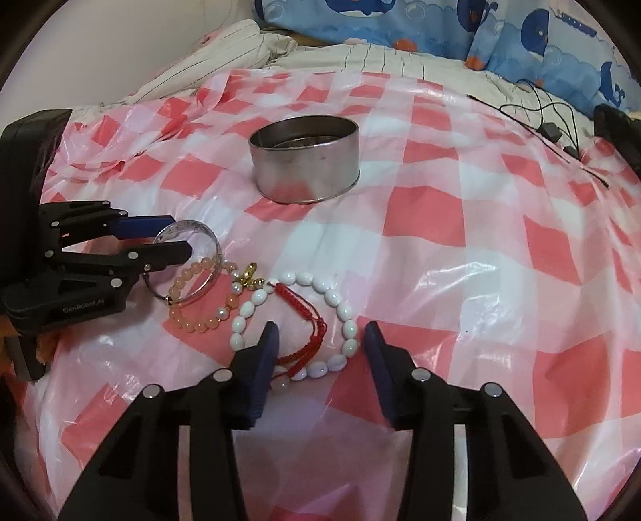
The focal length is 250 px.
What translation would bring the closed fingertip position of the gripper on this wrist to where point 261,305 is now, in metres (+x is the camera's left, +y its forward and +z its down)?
(0.035, 0.006, -0.016)

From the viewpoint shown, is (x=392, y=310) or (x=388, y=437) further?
(x=392, y=310)

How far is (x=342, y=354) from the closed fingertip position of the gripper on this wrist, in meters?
0.018

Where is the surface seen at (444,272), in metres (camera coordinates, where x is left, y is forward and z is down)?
(-0.070, 0.130, 0.002)

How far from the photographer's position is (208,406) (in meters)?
0.061

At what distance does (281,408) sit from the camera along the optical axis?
10.0cm

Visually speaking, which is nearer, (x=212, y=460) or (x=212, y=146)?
(x=212, y=460)

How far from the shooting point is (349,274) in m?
0.140

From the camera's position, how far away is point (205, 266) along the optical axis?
0.157m

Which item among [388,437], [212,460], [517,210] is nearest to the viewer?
[212,460]

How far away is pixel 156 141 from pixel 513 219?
448mm

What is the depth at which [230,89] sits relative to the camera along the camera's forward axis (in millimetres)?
409

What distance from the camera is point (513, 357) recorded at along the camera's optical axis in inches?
3.85

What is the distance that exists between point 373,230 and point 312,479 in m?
0.144

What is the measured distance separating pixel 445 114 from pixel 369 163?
19.2 centimetres

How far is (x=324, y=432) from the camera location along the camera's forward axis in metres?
0.093

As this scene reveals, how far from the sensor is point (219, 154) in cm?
23.2

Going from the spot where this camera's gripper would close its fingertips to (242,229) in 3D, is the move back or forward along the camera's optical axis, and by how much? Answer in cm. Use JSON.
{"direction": "forward", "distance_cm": 4.7}

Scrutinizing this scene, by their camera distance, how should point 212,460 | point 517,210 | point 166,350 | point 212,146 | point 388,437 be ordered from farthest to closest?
point 212,146 → point 517,210 → point 166,350 → point 388,437 → point 212,460

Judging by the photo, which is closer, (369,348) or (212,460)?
(212,460)

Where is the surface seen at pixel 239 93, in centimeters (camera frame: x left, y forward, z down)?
(17.5, 40.7, -37.3)

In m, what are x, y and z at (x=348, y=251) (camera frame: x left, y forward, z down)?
(-0.016, 0.149, -0.010)

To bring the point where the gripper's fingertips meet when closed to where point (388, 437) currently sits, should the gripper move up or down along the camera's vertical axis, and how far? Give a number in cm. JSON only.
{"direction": "down", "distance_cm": 3.9}

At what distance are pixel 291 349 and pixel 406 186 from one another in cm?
14.4

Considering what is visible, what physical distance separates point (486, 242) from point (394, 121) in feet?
0.714

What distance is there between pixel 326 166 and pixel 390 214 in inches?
2.38

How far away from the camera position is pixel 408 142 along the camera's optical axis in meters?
0.235
